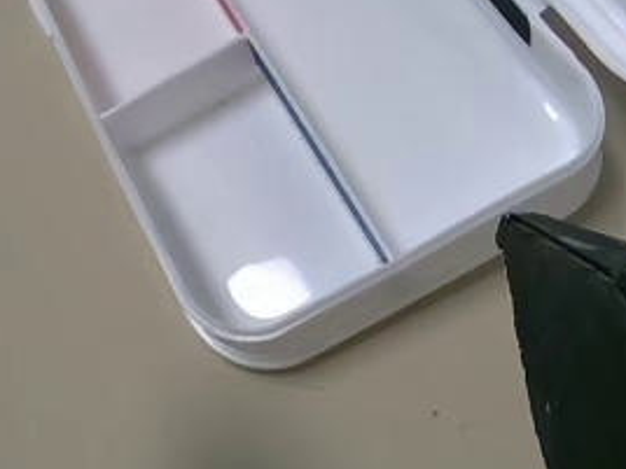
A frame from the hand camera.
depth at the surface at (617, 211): 17.9 centimeters
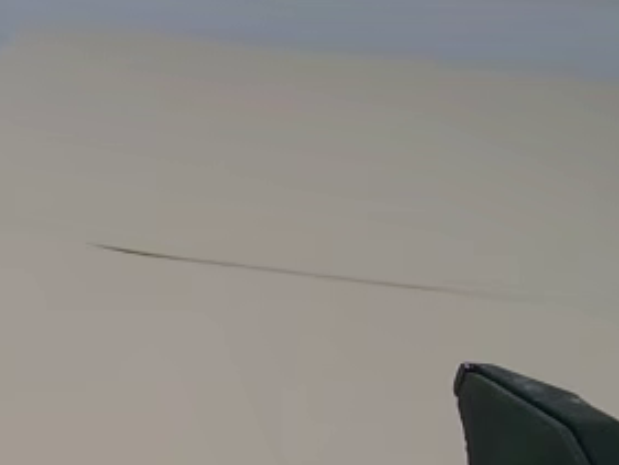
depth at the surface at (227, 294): 39.0 centimeters
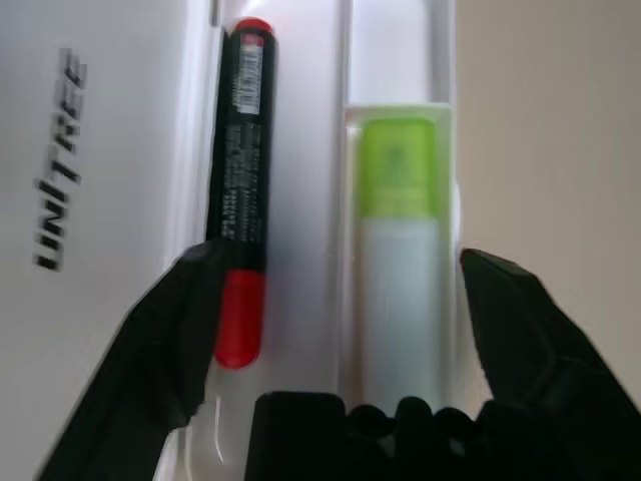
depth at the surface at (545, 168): 14.3 centimeters
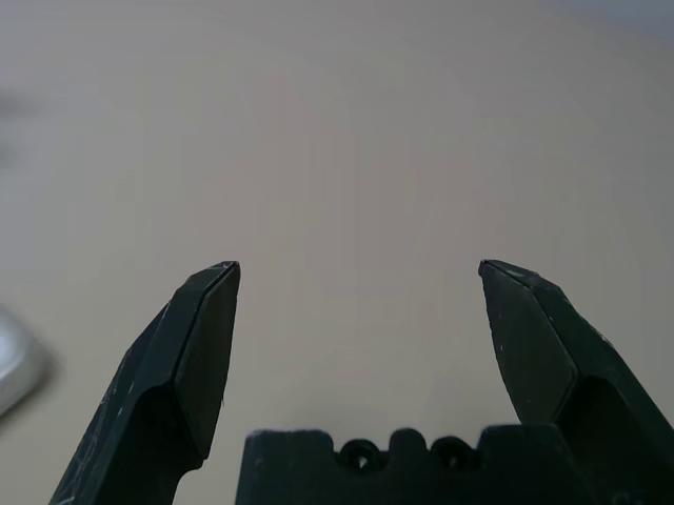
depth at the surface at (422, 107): 44.9 centimeters
